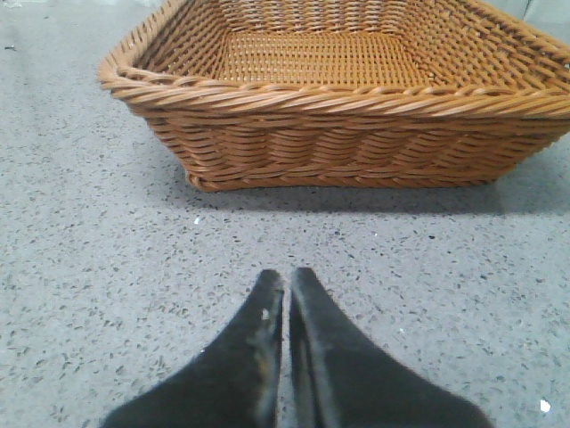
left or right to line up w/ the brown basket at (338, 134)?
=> right
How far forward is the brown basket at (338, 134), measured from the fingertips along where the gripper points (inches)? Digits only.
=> 3.7
